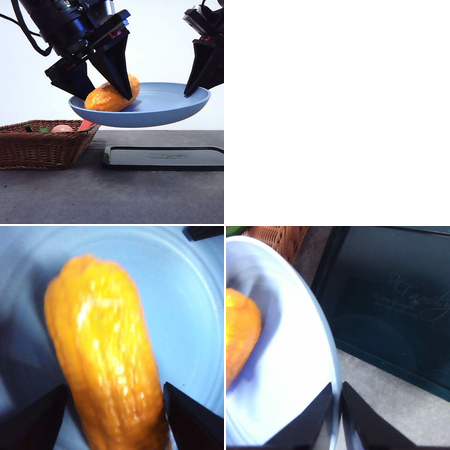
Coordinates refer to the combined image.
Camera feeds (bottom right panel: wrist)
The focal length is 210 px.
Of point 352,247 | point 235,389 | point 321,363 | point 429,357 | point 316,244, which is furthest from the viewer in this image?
point 316,244

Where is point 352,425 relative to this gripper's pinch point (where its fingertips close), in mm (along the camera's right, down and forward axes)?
(5, 5, -41)

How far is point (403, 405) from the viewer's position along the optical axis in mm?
219

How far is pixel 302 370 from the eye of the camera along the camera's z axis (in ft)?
0.47

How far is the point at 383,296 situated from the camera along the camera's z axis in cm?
23.8

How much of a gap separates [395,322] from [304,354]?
12.6 centimetres

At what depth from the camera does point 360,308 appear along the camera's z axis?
0.821 feet

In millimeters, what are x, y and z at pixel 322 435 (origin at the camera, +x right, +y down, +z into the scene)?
(-6, 37, 80)

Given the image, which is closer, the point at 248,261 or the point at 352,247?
the point at 248,261

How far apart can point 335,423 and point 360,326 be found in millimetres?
156

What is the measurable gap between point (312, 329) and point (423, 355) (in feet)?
0.43

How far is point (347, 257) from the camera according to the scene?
0.27 m

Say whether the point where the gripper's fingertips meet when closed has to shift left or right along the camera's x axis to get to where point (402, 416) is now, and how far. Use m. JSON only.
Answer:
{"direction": "right", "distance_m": 0.066}

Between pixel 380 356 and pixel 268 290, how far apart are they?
0.14 meters

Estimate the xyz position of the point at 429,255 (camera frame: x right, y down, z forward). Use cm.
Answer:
(9.4, -8.6, 21.9)

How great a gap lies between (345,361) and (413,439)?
108 mm

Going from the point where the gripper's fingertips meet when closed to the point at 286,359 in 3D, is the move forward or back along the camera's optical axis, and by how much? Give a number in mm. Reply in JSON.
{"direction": "forward", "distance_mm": 28}

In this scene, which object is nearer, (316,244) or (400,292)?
(400,292)

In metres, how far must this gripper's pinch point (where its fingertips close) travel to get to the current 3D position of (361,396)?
0.13

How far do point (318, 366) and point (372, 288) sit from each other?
146 millimetres

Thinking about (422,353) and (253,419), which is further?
(422,353)

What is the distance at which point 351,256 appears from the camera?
26.3cm

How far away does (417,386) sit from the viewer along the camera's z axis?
21.2 cm

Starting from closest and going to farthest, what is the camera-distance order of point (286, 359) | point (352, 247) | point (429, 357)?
point (286, 359) < point (429, 357) < point (352, 247)

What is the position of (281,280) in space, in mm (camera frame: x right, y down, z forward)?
(-38, -39, 142)

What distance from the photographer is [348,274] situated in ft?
0.86

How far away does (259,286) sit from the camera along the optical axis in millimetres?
159
